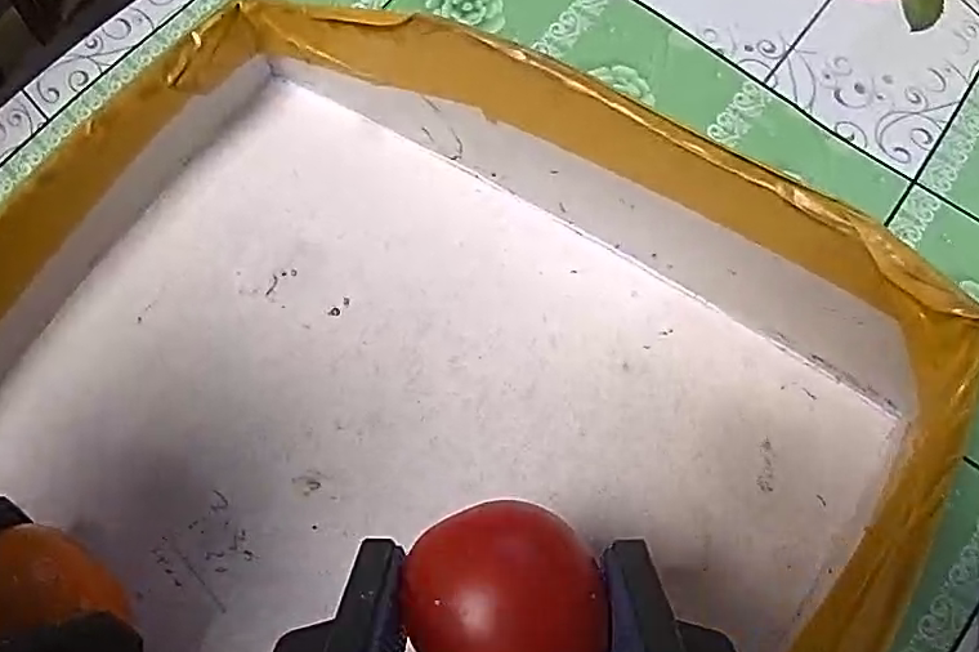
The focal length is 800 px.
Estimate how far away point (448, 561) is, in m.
0.108
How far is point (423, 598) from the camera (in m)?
0.108
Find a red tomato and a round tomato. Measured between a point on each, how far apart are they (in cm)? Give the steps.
Red tomato: at (501, 598), depth ≈ 10.3 cm
Round tomato: at (28, 575), depth ≈ 12.5 cm
Difference across the image ≈ 8.8 cm
Depth difference = 12.5 − 10.3 = 2.2 cm
Straight-line distance = √(difference across the image² + depth difference²) = √(8.8² + 2.2²) = 9.1 cm
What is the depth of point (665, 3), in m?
0.190
